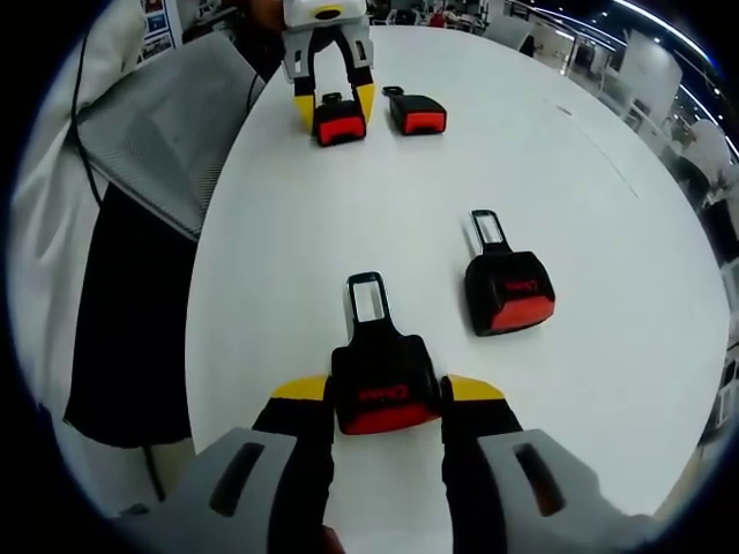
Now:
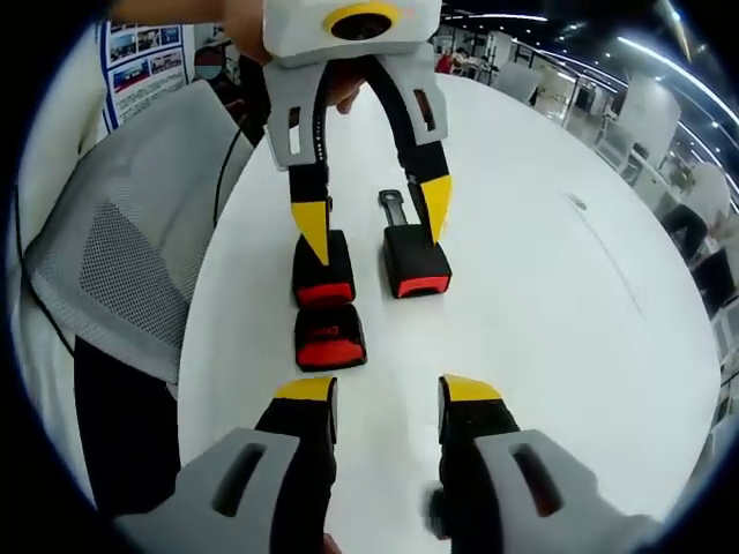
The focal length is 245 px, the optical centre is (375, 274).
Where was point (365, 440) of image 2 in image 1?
[385, 221]
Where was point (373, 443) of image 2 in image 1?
[393, 224]
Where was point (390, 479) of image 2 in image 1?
[414, 257]
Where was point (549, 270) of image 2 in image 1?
[534, 143]
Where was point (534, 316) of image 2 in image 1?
[524, 163]
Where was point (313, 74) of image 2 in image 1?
moved
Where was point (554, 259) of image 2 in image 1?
[539, 138]
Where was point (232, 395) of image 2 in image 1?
[258, 208]
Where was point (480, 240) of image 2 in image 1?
[471, 116]
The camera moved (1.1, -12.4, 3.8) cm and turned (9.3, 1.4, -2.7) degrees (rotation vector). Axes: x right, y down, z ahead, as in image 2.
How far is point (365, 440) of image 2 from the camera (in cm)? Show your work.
Same point in image 1: (385, 221)
Lens distortion: too large to triangulate
Depth ≈ 14.1 cm
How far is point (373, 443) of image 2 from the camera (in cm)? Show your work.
Same point in image 1: (393, 224)
Lens distortion: too large to triangulate
Depth ≈ 14.0 cm
